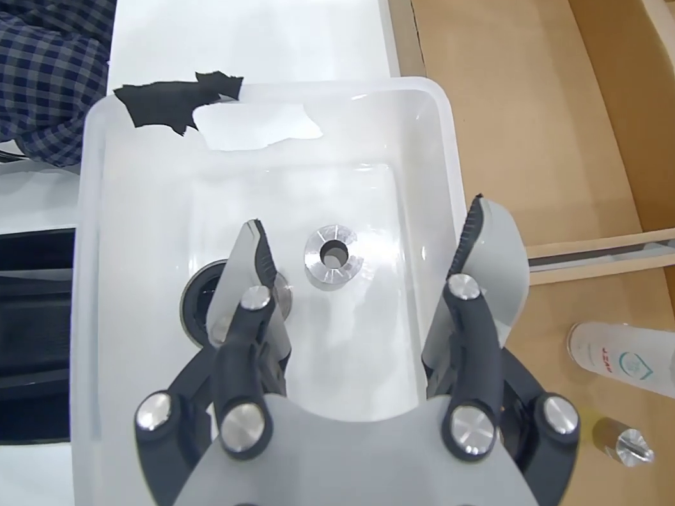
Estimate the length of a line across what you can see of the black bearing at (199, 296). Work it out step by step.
Physical span ≈ 4.0 cm
Edges: (191, 339), (206, 266)
Span in the image = sqrt((206 - 191)^2 + (339 - 266)^2) = 75 px
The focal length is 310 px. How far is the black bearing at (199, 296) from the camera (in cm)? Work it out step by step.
Distance from the camera = focal length * physical span / span in the image = 310 * 4.0 / 75 = 16.5 cm
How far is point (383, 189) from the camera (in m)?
0.257
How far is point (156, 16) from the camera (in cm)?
27.9
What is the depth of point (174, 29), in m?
0.277
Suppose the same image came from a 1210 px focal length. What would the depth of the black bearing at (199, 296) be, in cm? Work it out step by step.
Distance from the camera = focal length * physical span / span in the image = 1210 * 4.0 / 75 = 64.5 cm
